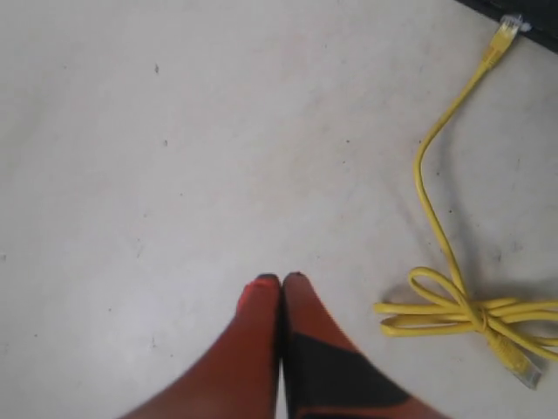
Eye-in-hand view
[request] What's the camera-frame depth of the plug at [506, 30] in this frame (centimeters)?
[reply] 27
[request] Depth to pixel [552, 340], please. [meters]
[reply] 0.27
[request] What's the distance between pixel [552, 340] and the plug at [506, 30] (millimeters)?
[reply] 196
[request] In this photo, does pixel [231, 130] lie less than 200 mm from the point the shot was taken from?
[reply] no
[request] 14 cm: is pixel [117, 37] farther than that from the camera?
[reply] yes
